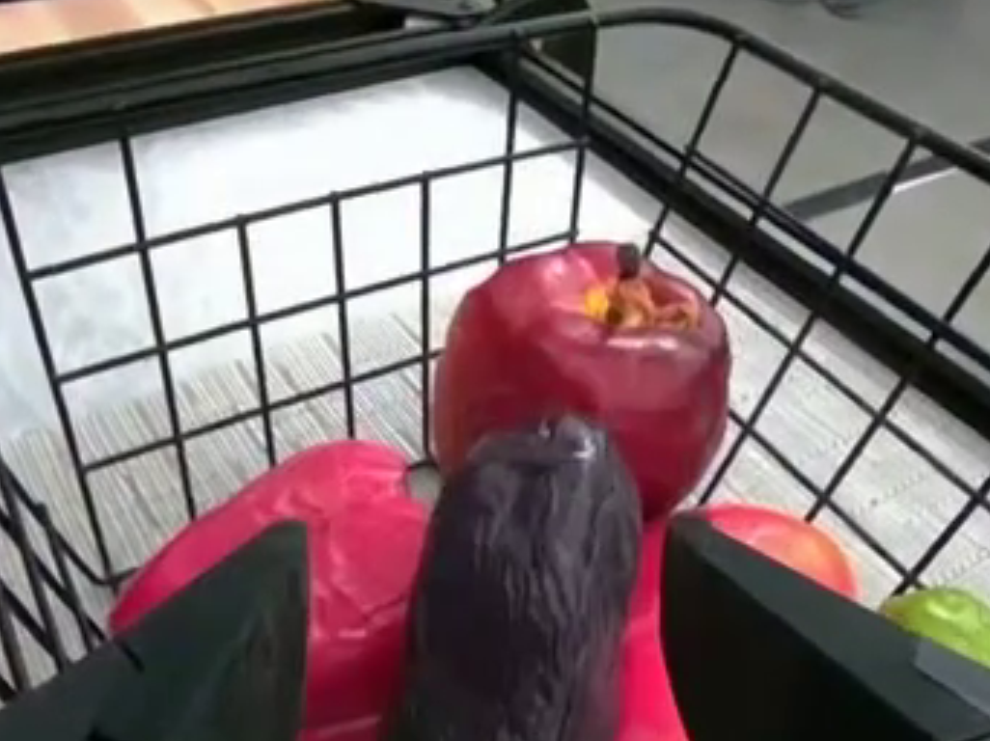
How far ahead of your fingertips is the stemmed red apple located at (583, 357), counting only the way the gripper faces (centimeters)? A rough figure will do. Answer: Approximately 11 centimeters.
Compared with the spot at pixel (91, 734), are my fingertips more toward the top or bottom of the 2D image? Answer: The fingertips are closer to the top edge than the spot at pixel (91, 734).
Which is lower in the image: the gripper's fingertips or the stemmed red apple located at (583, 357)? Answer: In the image, the gripper's fingertips appear lower than the stemmed red apple located at (583, 357).
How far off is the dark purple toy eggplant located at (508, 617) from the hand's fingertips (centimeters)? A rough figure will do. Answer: Approximately 4 centimeters.
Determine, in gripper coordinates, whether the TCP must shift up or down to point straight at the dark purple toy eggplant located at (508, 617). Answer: Move down.
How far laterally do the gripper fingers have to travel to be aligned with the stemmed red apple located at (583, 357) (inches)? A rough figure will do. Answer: 1 inch right.
